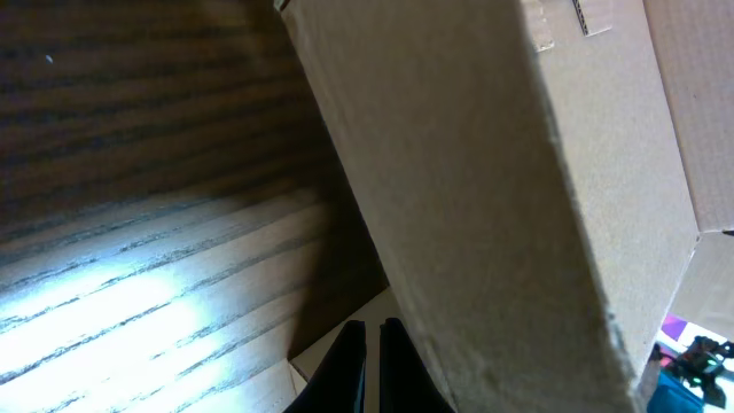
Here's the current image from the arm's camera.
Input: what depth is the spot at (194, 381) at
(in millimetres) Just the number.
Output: 116
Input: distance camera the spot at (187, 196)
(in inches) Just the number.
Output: 3.7
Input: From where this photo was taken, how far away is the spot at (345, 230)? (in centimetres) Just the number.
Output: 14.3
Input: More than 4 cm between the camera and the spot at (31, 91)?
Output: yes
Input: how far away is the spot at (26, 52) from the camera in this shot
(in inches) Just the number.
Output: 2.5
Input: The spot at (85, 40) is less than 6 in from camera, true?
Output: yes
